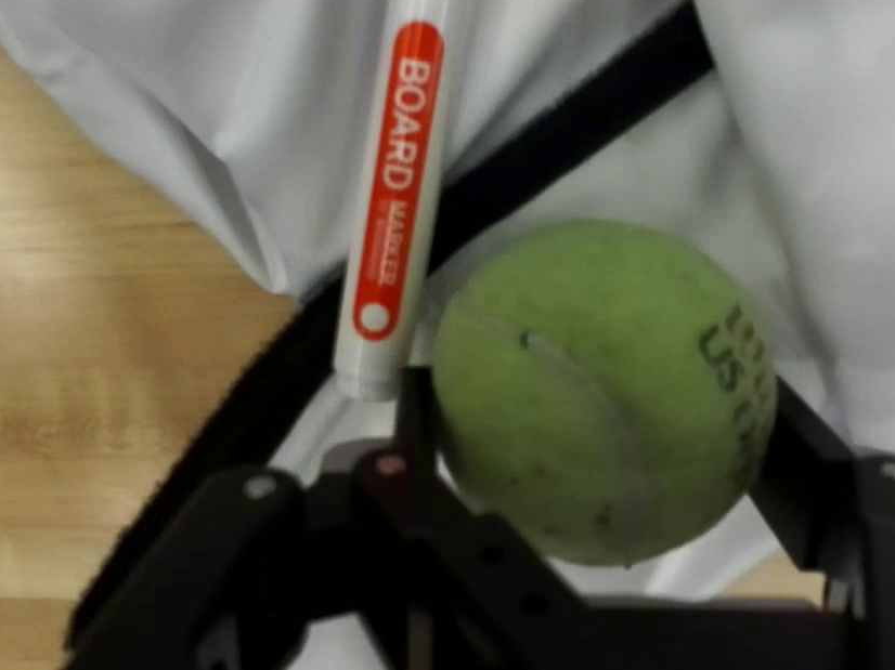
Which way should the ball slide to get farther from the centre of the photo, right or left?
right
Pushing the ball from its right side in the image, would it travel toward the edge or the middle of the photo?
the middle
